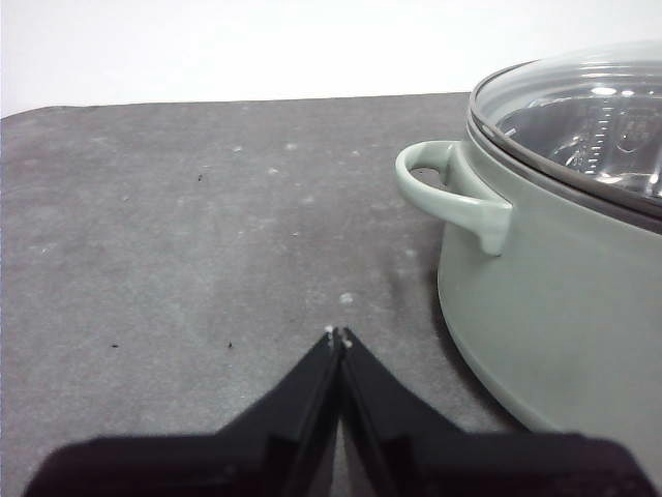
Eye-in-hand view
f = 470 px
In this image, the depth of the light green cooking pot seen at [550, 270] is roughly 180 mm.
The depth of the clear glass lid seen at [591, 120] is 298 mm.
